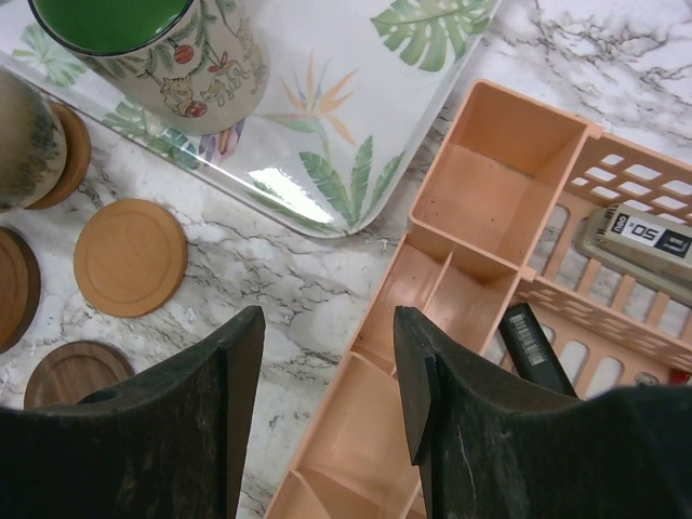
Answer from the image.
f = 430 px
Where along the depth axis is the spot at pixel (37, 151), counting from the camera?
approx. 28.2 centimeters
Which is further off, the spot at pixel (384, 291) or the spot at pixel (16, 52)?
the spot at pixel (16, 52)
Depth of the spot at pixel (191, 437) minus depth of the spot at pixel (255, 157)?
approx. -24.2 centimeters
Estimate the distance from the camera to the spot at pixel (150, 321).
approx. 31.8 centimeters
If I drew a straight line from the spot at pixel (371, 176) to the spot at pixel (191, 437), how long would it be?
approx. 25.4 centimeters
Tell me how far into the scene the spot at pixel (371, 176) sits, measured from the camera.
approx. 30.8 centimeters
